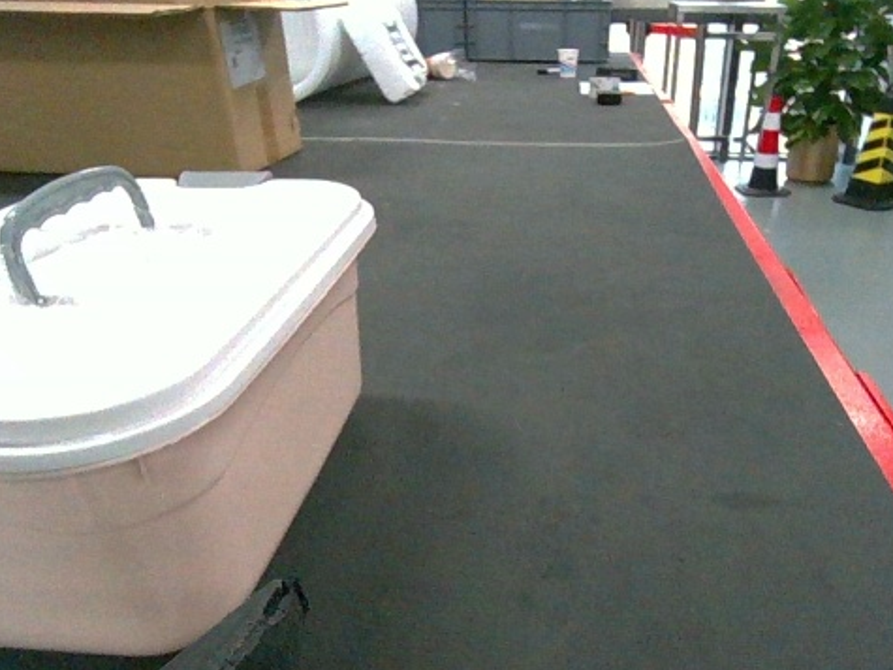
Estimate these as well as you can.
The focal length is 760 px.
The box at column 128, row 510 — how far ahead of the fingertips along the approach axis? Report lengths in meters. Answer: Close to 0.158 m.
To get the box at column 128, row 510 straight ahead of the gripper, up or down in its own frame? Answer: Shift down.
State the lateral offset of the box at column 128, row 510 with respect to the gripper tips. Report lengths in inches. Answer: Best guess: 6.7 in to the left.
